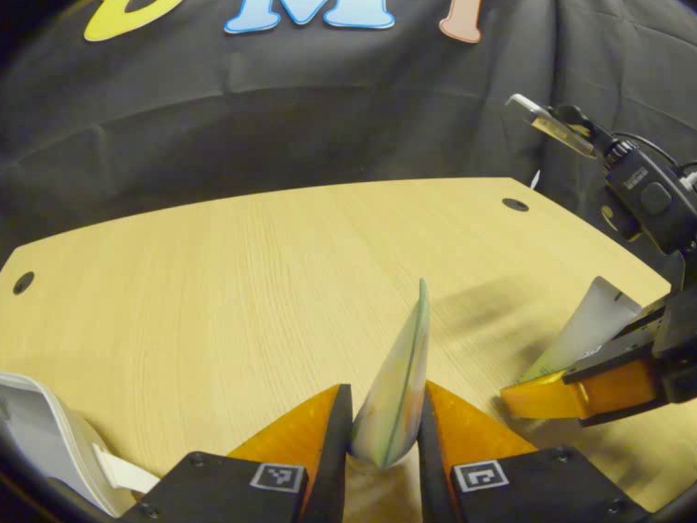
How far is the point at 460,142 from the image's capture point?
61.3 cm

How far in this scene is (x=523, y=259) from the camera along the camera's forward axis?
13.23 inches

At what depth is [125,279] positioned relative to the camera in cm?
29.3

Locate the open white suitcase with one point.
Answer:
(38, 440)

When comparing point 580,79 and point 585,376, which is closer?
point 585,376

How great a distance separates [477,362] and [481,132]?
0.61 metres

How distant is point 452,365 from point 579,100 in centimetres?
76.8

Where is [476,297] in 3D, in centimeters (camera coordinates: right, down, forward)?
(13.4, 4.4, 29.0)

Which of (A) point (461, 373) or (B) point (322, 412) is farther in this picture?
(A) point (461, 373)

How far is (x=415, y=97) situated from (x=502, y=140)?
239 millimetres

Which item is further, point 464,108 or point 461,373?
point 464,108

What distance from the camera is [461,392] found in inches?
7.88

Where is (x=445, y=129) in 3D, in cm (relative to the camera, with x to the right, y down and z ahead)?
(21.7, -35.0, 60.2)

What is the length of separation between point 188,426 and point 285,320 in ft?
0.46

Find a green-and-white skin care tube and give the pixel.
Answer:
(401, 375)

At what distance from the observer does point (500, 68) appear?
48.8 centimetres

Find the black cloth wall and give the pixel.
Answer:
[251,114]

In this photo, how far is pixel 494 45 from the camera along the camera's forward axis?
456 millimetres

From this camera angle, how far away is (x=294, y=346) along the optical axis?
0.24 metres

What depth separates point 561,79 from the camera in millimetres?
456
